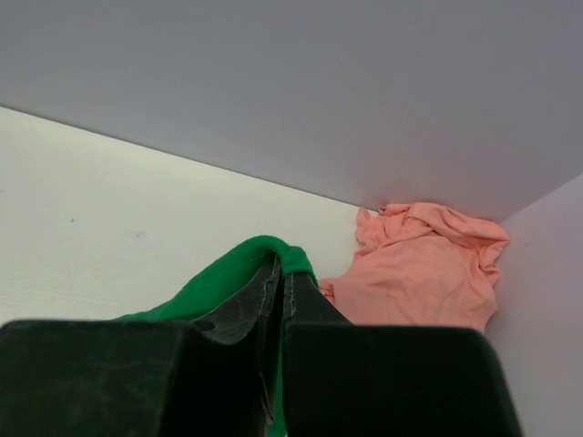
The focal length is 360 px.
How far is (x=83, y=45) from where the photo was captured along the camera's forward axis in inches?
15.69

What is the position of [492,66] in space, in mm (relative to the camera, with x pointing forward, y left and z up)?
(373, -204, 157)

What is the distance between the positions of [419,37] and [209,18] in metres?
0.212

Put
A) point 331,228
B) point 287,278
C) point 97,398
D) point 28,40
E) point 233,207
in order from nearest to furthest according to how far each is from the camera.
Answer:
point 97,398, point 287,278, point 28,40, point 233,207, point 331,228

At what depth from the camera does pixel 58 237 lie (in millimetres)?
436

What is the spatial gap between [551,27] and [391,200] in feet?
1.052

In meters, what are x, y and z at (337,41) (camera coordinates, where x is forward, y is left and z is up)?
(0.365, -0.040, 0.179)

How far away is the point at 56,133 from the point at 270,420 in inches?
22.22

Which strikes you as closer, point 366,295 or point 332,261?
point 366,295

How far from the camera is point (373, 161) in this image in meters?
0.522

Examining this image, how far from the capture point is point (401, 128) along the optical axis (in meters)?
0.461

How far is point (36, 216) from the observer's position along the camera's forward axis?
17.31 inches

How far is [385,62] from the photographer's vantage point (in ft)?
1.249

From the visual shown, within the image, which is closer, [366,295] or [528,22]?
[528,22]

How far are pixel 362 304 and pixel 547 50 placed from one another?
14.26 inches

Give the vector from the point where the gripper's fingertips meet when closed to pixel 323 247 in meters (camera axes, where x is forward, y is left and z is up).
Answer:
(0.409, -0.045, -0.030)

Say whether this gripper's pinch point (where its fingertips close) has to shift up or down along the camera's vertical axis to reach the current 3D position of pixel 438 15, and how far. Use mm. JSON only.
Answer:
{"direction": "up", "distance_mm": 207}

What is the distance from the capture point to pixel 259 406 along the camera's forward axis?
68 millimetres

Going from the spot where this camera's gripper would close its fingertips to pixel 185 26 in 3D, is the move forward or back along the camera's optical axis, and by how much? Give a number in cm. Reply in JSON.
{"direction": "forward", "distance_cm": 21.8}

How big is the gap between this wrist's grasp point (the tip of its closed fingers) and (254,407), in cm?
8.5

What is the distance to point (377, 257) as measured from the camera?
55.3 centimetres

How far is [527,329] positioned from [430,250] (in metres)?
0.179

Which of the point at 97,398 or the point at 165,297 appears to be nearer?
the point at 97,398

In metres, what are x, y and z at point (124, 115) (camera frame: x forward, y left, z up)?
(0.486, 0.238, 0.138)

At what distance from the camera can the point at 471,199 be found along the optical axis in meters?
0.581

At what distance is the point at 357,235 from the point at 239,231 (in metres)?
0.192

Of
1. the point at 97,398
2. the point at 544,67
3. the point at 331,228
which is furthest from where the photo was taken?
the point at 331,228
